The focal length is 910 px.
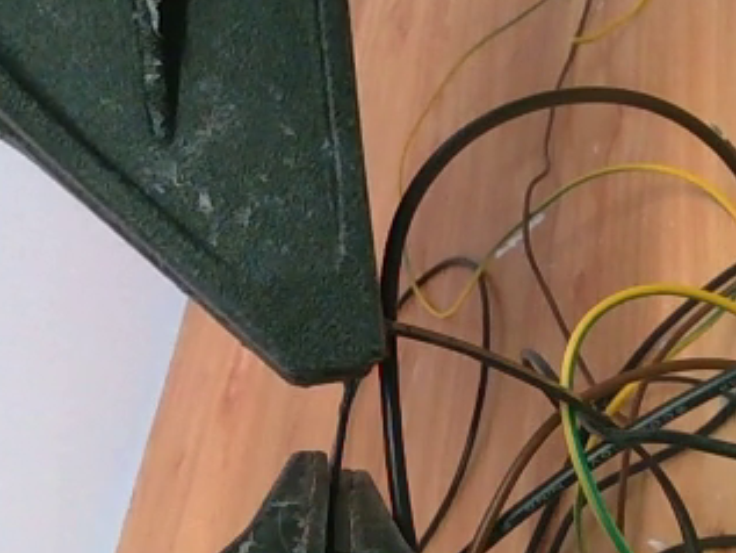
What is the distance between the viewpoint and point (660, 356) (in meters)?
0.246

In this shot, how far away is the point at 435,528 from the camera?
0.985ft

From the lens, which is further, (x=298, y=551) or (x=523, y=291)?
(x=523, y=291)

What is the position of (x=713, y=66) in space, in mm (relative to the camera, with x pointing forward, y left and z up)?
(282, -103, 62)

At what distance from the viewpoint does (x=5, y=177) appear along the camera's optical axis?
2.292ft

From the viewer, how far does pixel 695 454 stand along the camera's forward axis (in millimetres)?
222

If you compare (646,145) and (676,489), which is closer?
(676,489)

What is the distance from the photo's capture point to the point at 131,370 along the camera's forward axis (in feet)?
2.270

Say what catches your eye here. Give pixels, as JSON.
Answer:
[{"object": "zip tie", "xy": [344, 426]}]

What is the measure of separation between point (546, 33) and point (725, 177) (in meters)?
0.148

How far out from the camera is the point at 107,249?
72.2cm

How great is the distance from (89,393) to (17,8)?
0.591 m

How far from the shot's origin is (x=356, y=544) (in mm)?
102

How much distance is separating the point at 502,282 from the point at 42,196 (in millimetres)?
490

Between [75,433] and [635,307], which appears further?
[75,433]

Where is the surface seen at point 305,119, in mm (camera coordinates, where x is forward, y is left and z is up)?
(113, 8, 19)

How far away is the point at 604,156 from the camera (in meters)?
0.311

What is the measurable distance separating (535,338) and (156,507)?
358 millimetres
